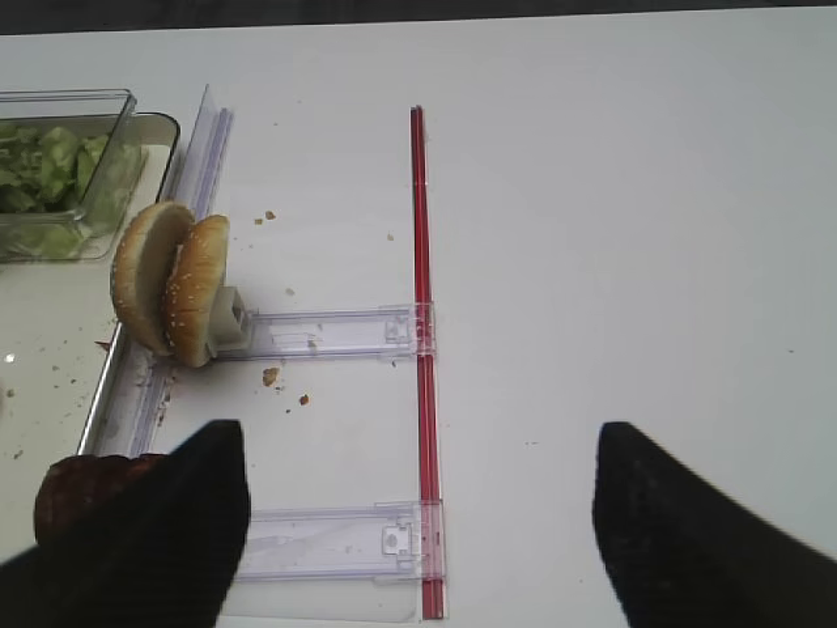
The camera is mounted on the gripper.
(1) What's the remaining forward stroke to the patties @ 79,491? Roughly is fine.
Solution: The forward offset of the patties @ 79,491 from the gripper's fingertips along the tool axis is 14 centimeters.
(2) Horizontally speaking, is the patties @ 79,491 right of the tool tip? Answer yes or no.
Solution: No.
